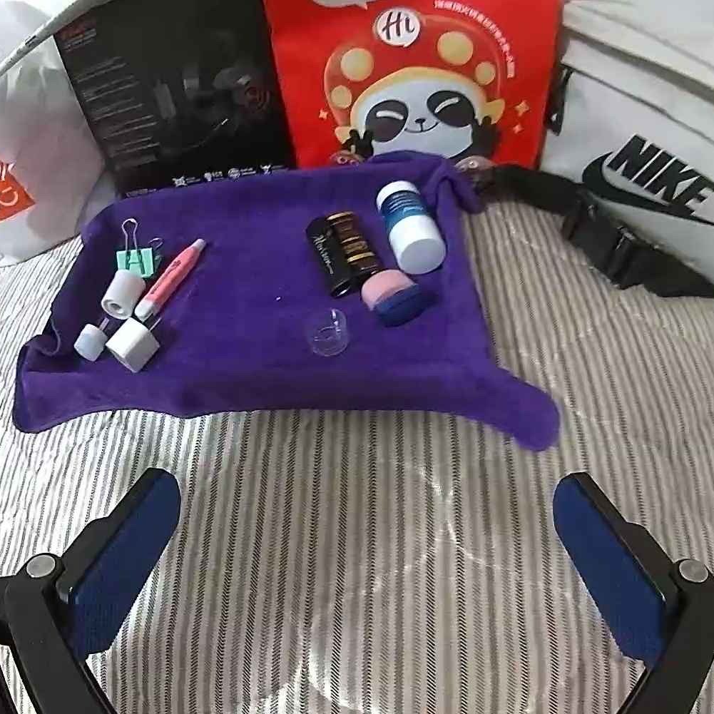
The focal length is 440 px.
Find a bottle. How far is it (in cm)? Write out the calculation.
Position in the image: (412, 230)
Opposite edges: (388, 235), (433, 219)
Size in the image = √((433 - 388)² + (235 - 219)²) = 48 px
Real size ≈ 3.5 cm
Depth = focal length · real size / size in the image = 440 · 3.5 / 48 = 32.1 cm
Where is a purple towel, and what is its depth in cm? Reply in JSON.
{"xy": [234, 347], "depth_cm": 29.8}
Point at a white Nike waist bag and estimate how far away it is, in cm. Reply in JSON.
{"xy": [685, 130], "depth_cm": 23.8}
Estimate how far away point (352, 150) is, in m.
0.361
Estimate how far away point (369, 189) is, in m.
0.358
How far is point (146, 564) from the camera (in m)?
0.085
